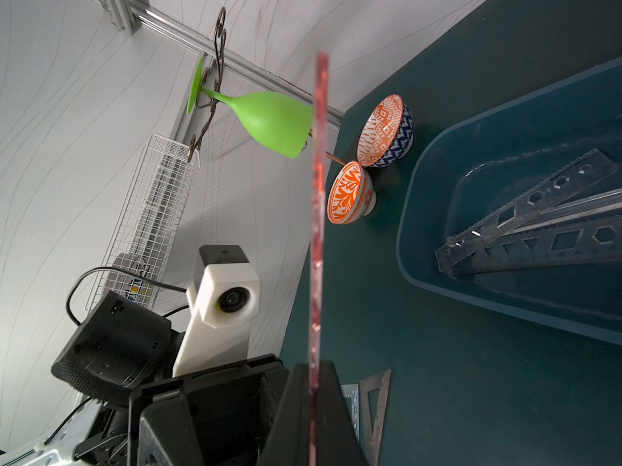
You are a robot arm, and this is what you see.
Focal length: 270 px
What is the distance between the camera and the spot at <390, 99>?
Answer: 43.8 cm
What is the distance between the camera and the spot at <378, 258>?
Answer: 44.6 cm
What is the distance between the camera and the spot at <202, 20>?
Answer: 58.6 cm
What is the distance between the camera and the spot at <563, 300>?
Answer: 22.5 cm
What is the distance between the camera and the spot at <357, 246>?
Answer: 51.0 cm
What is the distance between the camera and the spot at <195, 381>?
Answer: 16.7 cm
